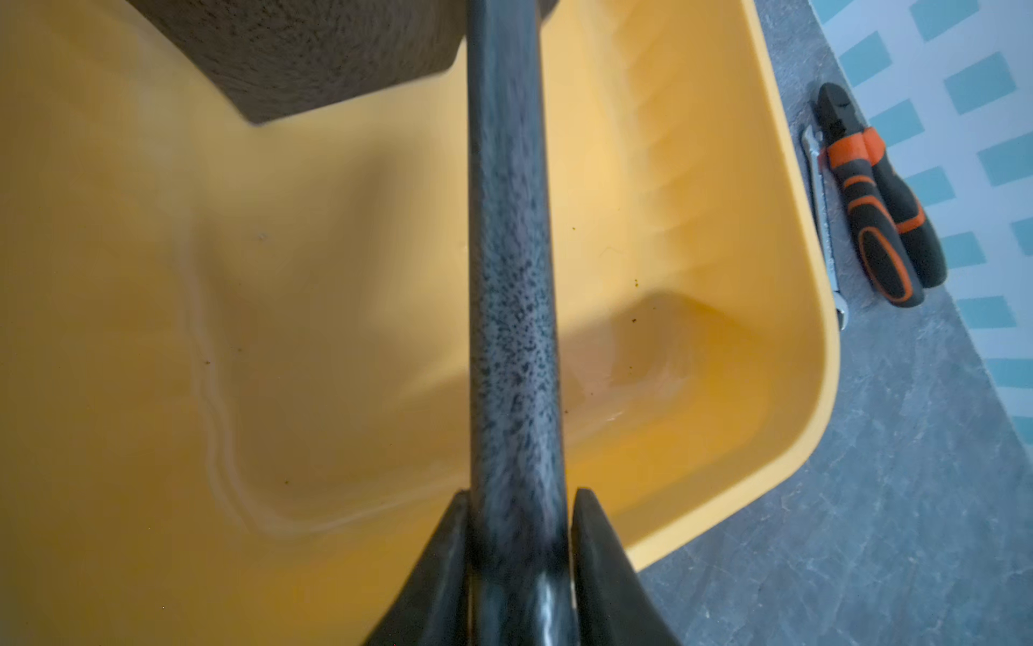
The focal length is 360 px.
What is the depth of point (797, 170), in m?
0.148
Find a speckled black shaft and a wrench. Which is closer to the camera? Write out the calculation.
Speckled black shaft: at (518, 487), depth ≈ 7.2 cm
Wrench: at (808, 140), depth ≈ 26.1 cm
Compare the depths: 7.2 < 26.1
Answer: speckled black shaft
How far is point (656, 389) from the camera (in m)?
0.194
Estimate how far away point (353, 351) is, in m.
0.150
